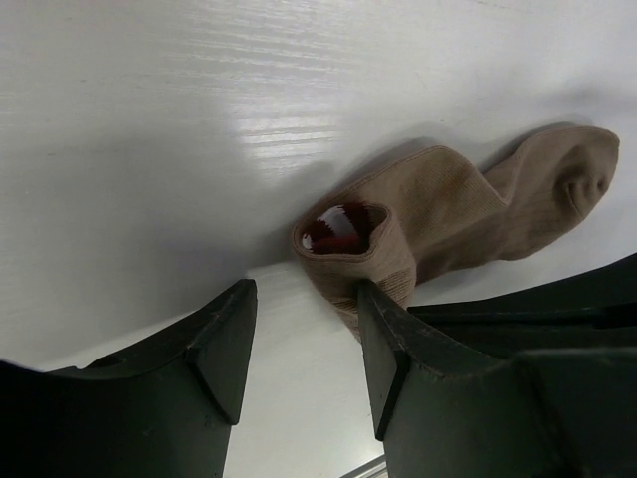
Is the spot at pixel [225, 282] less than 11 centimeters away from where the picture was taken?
no

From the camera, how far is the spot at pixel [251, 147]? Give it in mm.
123 millimeters

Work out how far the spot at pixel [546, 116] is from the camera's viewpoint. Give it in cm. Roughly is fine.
19 centimeters

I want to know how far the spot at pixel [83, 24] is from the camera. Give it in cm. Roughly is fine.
9 centimeters

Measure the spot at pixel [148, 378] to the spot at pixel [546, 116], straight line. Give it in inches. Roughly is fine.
8 inches

